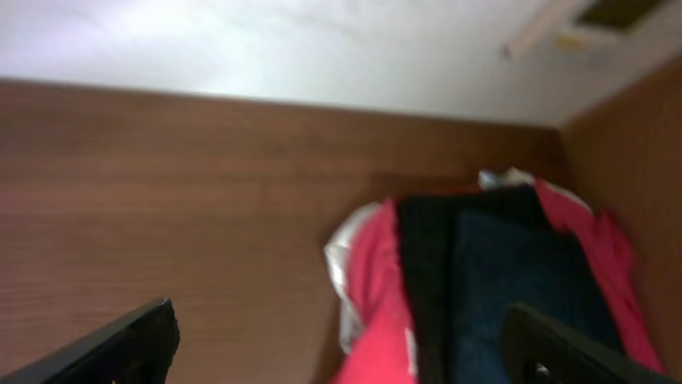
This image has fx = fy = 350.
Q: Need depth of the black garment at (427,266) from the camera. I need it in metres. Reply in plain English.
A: Looks like 0.382 m.
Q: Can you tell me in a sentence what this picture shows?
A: A blurry view past two dark gripper fingers shows a bundle of pinkish-red, dark and white fabric on a brown wooden surface, with a pale area beyond it.
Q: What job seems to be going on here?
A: A gripper seems to be handling or reaching for some cloth items.
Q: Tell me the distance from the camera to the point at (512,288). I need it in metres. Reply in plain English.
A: Estimated at 0.389 m.
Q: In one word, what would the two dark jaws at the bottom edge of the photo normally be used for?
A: Gripping
